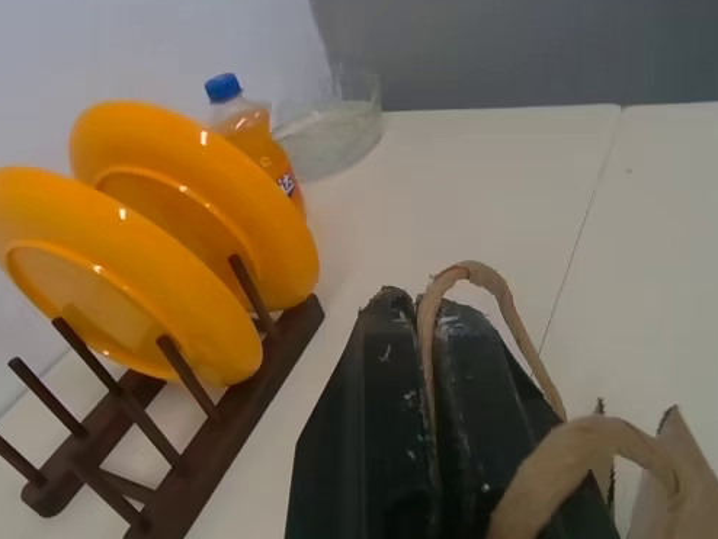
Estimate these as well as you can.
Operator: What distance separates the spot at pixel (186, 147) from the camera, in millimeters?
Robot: Roughly 321 mm from the viewpoint.
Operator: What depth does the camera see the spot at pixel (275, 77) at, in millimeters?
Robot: The spot at pixel (275, 77) sits about 703 mm away.
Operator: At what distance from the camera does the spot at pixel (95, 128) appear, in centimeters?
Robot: 33.0 cm, roughly.
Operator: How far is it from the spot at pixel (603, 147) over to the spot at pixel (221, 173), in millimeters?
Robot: Around 352 mm.
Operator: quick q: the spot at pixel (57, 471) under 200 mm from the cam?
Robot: no
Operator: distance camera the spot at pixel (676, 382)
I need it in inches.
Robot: Somewhere near 12.2 in.
